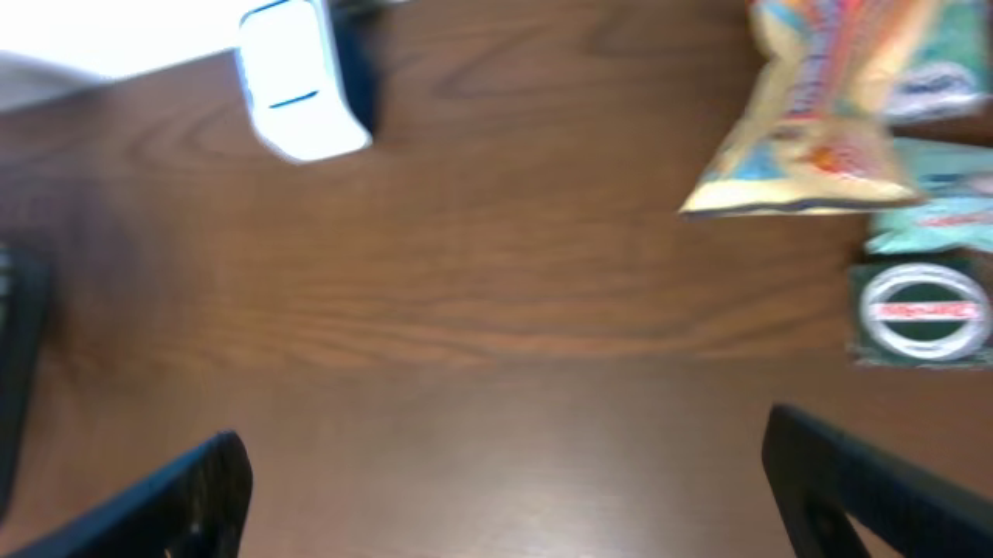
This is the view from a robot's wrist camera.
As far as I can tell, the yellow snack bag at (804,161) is 28.8 cm from the camera.
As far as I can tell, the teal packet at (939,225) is 29.2 cm from the camera.
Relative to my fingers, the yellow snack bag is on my right.
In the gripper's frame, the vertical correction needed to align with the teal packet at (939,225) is 2.3 cm down.
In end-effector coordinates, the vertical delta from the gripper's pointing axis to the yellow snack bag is 1.2 cm up.
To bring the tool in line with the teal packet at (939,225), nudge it right.
